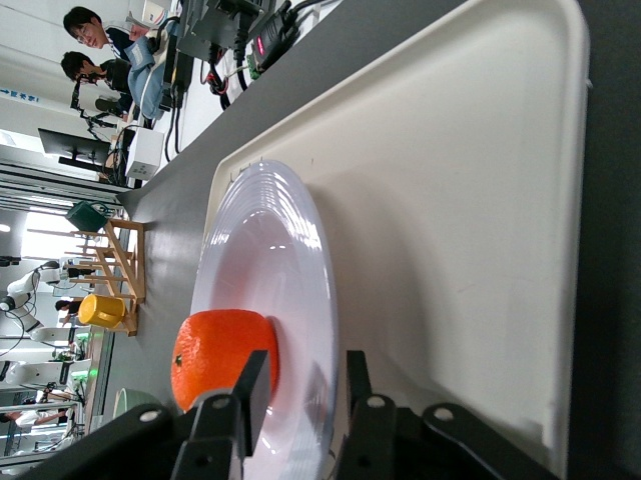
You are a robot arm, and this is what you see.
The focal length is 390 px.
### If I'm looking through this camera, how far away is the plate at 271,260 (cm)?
25.3cm

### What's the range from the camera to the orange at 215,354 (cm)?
21.1cm

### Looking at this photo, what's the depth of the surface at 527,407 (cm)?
11.7cm

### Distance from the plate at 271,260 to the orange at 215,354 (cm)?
7.0cm

